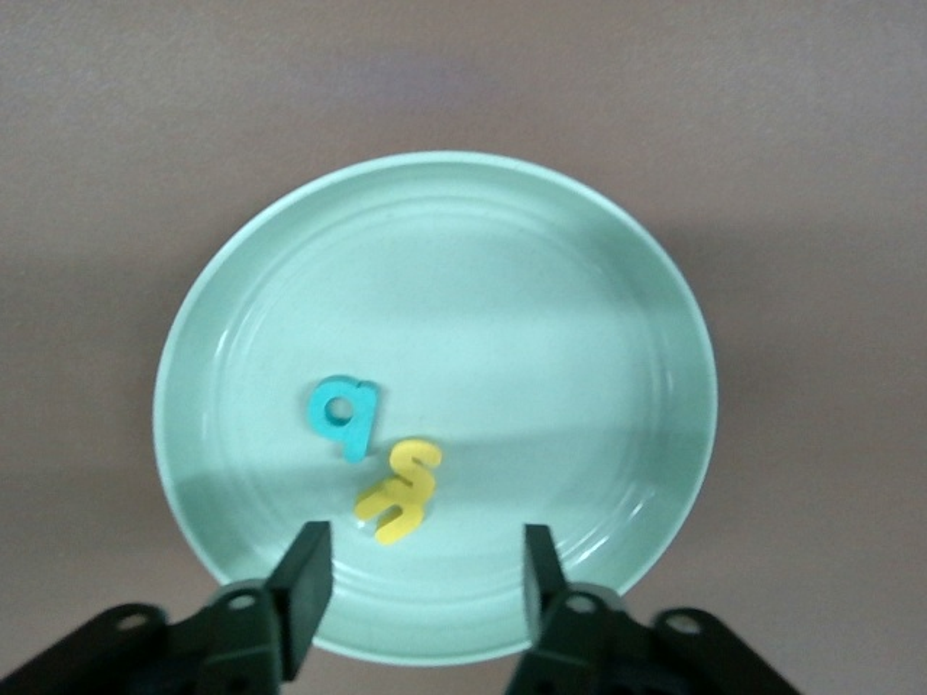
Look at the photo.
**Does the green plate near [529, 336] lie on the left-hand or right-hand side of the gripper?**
right

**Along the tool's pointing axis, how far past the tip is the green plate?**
around 56 mm

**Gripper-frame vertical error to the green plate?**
up 59 mm

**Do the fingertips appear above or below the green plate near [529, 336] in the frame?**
below

